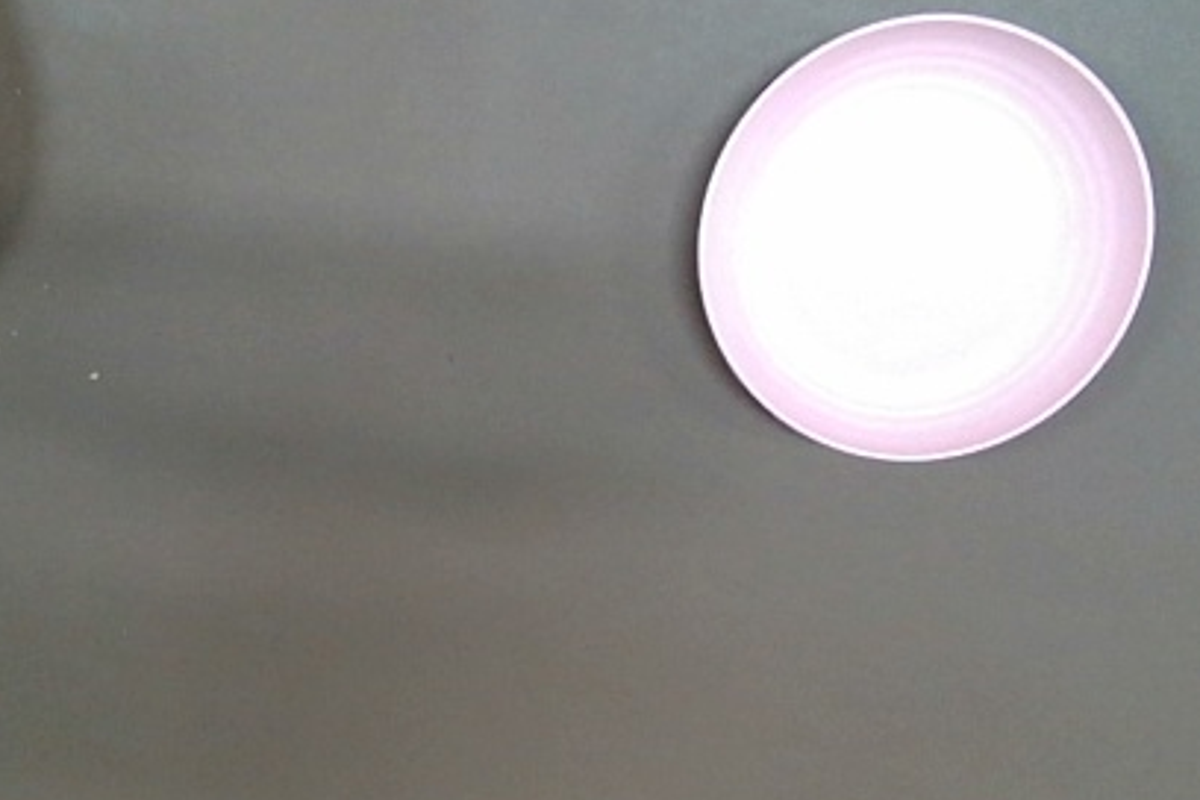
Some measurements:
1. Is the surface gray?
Yes, it's gray.
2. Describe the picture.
A round pink and white plate-like dish sits at the upper right of a mostly bare gray surface, with a dark blurry shape at the upper left edge.
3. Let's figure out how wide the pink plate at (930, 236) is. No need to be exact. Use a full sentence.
The width of the pink plate at (930, 236) is 195 mm.
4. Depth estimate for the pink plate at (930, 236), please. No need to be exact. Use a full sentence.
The picture puts the pink plate at (930, 236) at a depth of 506 mm.
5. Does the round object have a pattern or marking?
It has a bright white center surrounded by a plain pale pink band with a thin white rim.
